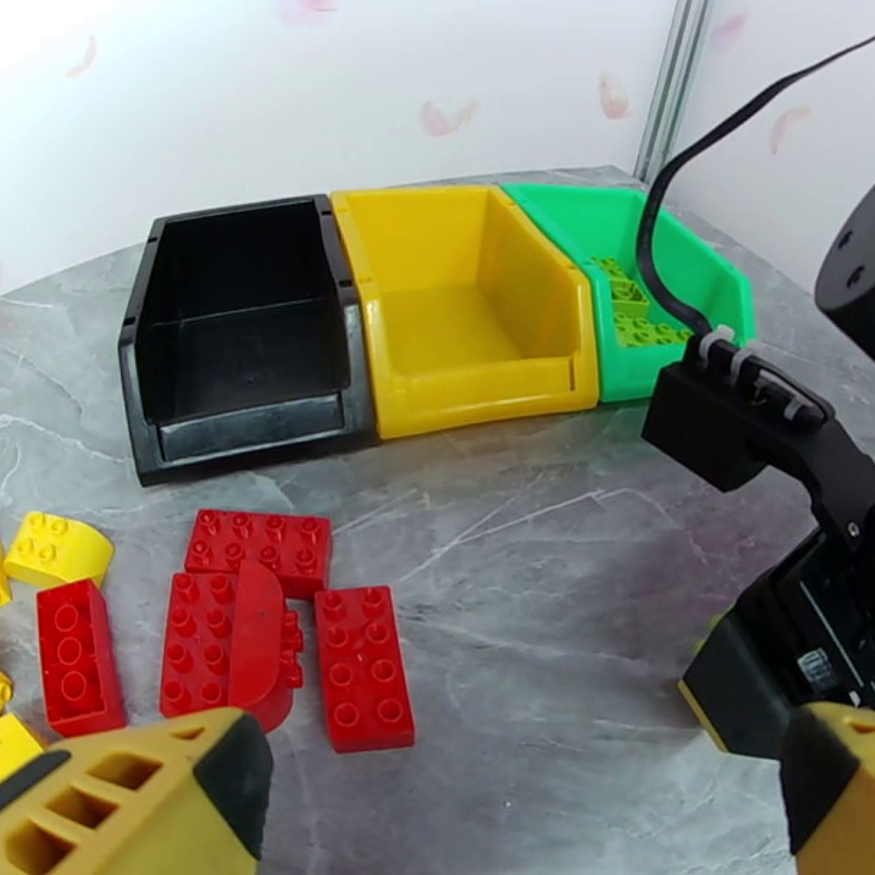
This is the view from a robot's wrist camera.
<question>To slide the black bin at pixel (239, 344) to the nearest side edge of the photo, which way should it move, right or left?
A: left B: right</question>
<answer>A</answer>
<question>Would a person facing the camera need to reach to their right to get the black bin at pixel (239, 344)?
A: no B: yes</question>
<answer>B</answer>
